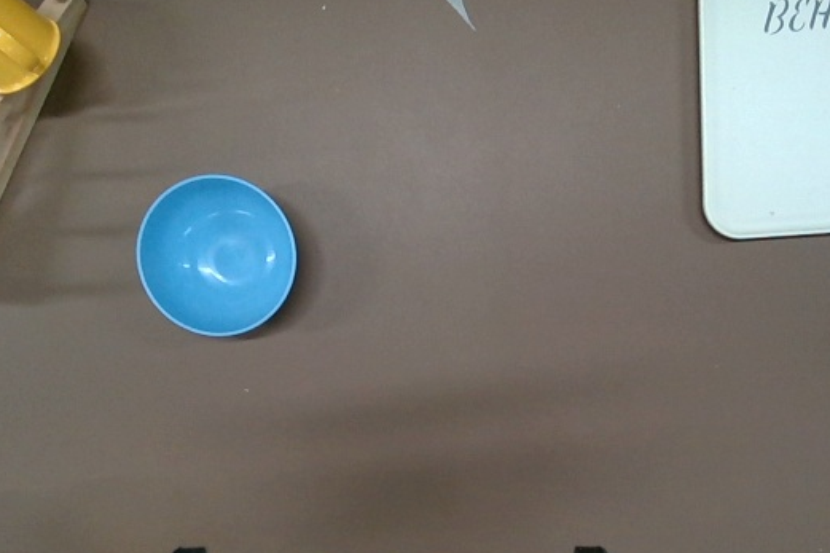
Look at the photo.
From the image, the width of the blue bowl is estimated at 13cm.
Looking through the camera, the blue bowl is about 55cm away.
The photo places the tray at (818, 40) at a depth of 54cm.
